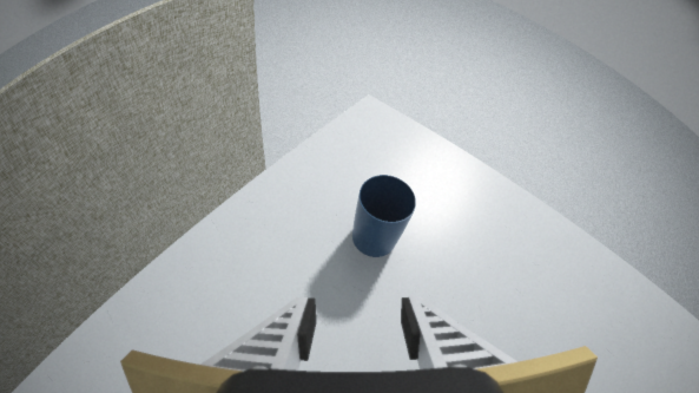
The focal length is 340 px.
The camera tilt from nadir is 36°.
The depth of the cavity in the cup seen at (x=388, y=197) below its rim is 80 millimeters.
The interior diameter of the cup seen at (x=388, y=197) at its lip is 59 millimeters.
